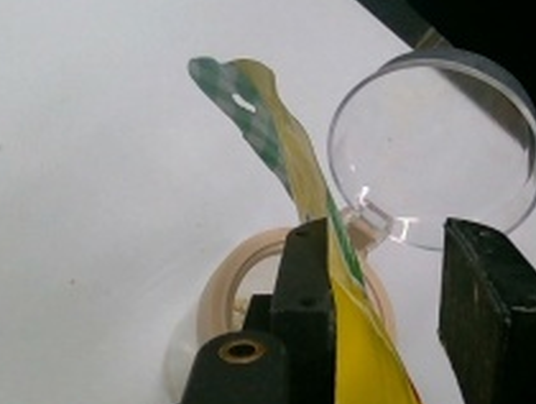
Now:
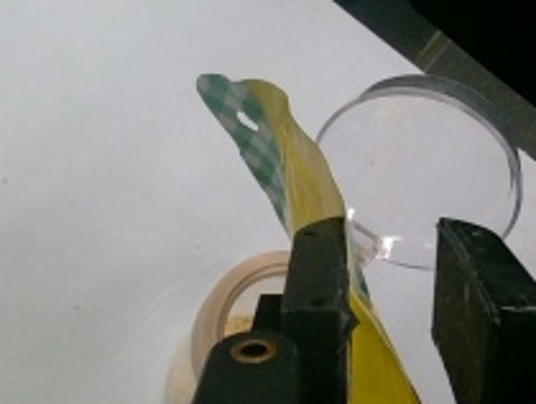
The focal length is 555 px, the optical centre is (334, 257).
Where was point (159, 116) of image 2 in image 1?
[162, 90]
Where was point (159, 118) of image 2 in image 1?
[162, 92]
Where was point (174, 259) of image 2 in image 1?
[175, 236]
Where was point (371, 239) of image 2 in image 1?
[384, 219]
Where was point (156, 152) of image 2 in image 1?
[158, 126]
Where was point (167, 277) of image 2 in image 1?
[166, 254]
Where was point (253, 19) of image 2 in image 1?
out of view
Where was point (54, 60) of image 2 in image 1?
[55, 26]
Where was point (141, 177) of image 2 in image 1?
[142, 151]
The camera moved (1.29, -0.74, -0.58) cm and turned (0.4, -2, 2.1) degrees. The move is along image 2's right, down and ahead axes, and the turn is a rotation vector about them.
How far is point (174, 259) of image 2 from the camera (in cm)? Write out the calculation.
Match in image 1: (175, 236)
Lens distortion: small
Corrected for the turn = (175, 236) rotated by (-0.4, 2, -2.1) degrees = (195, 245)
Shift in x = 195 - 174 = 21 px
Pixels from centre = 195 - 334 = -139 px
Depth = (focal length * move right - pixels from centre * move ahead) / shift = (555 * 1.29 - (-139) * (-0.58)) / 21 = (715.95 - 80.62) / 21 = 635.33 / 21 = 30.3 cm
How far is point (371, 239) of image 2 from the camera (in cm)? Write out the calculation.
Match in image 1: (384, 219)
Lens distortion: small
Corrected for the turn = (384, 219) rotated by (-0.4, 2, -2.1) degrees = (402, 221)
Shift in x = 402 - 371 = 31 px
Pixels from centre = 402 - 334 = 68 px
Depth = (focal length * move right - pixels from centre * move ahead) / shift = (555 * 1.29 - 68 * (-0.58)) / 31 = (715.95 - (-39.44)) / 31 = 755.39 / 31 = 24.4 cm
